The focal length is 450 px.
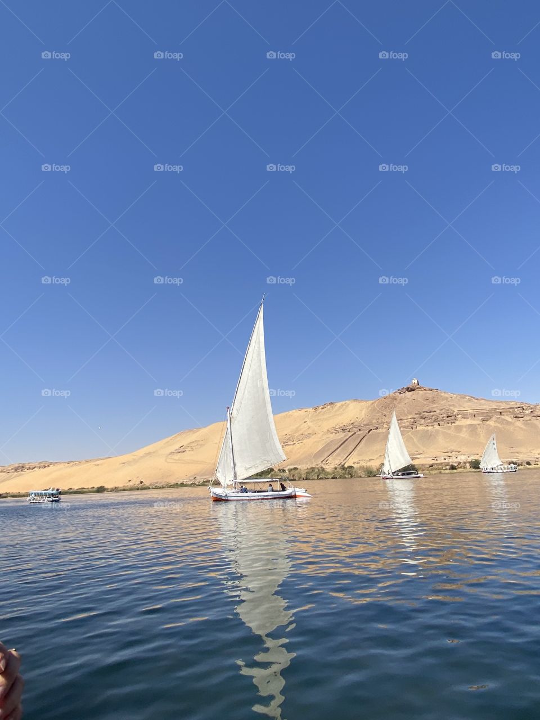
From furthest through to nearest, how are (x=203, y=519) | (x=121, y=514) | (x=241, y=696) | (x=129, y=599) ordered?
(x=121, y=514)
(x=203, y=519)
(x=129, y=599)
(x=241, y=696)

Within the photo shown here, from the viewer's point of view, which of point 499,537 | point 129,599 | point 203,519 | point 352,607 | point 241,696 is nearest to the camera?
point 241,696

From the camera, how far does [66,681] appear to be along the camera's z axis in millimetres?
7121

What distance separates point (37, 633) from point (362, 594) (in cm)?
730

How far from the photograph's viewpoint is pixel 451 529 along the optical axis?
20578 mm

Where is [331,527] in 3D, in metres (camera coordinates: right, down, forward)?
(3.17, 8.70, 23.55)

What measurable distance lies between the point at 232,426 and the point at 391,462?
124 feet

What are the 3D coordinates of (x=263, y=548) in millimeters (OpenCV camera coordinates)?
(-264, 7707, 18500)

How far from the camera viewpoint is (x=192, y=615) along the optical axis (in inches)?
399

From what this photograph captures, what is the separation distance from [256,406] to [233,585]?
33262mm

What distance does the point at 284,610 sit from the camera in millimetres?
10031

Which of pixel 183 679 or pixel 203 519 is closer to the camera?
pixel 183 679

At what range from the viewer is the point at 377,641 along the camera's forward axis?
794cm

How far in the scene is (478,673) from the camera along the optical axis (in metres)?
6.63

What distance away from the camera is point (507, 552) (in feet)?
49.4

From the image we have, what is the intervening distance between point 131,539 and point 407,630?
19532 mm

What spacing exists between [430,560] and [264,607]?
6.65 m

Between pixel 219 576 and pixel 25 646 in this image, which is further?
pixel 219 576

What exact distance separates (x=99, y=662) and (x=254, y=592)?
480 centimetres

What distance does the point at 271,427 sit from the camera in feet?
151

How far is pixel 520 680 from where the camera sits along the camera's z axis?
20.9 ft

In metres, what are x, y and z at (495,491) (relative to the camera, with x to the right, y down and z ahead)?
(20.19, 11.77, 40.59)

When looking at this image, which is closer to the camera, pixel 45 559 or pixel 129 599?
pixel 129 599
